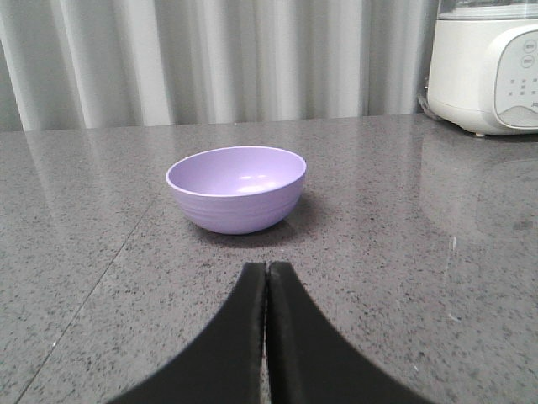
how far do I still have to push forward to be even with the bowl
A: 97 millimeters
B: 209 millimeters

B

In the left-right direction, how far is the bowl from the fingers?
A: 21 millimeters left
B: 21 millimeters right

A

